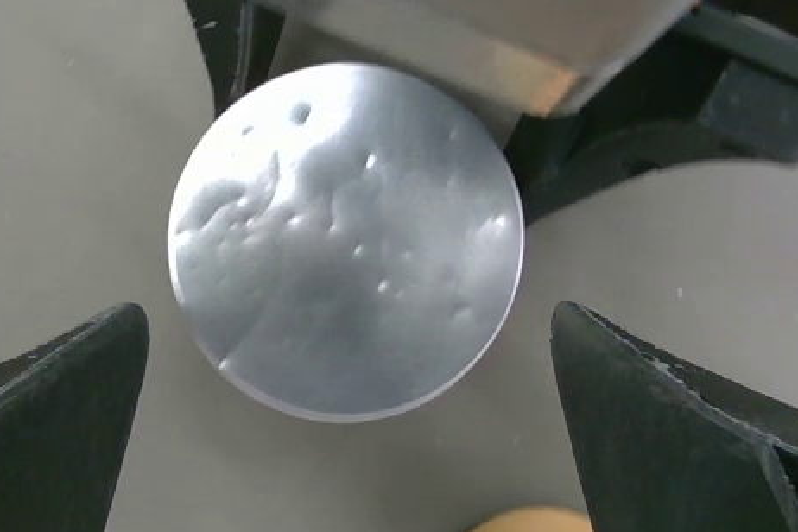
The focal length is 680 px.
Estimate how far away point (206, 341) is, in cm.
15.0
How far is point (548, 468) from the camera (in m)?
0.229
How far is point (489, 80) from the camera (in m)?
0.070
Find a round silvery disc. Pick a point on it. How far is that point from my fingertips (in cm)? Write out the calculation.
Where the fingertips would meet: pixel (347, 329), depth ≈ 14.9 cm
Round silvery disc: pixel (348, 232), depth ≈ 15.2 cm
Forward = object depth - fingertip depth = 15.2 - 14.9 = 0.3 cm
Right of the fingertips ≈ 0.0 cm
Down from the fingertips ≈ -2.1 cm
Total distance = √(forward² + right² + down²) = √(0.3² + 0.0² + (-2.1)²) = 2.1 cm
